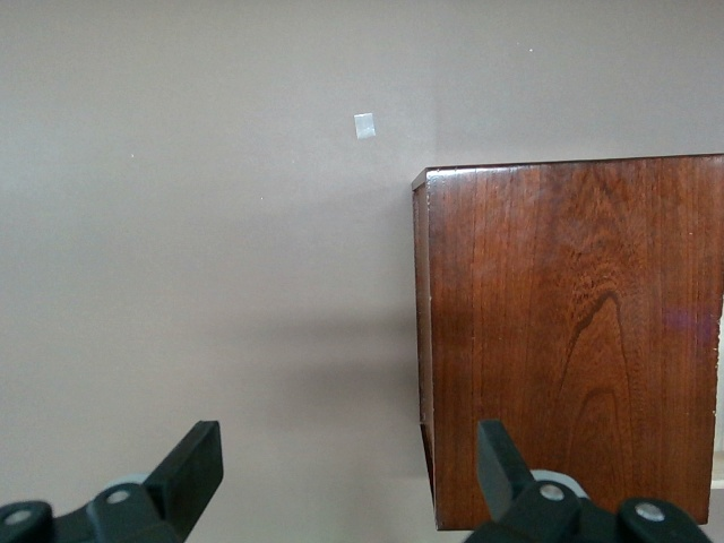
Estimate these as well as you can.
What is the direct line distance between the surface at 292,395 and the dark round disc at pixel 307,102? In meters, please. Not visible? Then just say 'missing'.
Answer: missing
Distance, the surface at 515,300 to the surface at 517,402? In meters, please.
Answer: ~0.095 m.
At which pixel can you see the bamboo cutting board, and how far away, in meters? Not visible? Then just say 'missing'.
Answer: missing
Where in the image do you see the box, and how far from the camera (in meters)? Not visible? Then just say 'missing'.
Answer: 577,328, 0.387 m
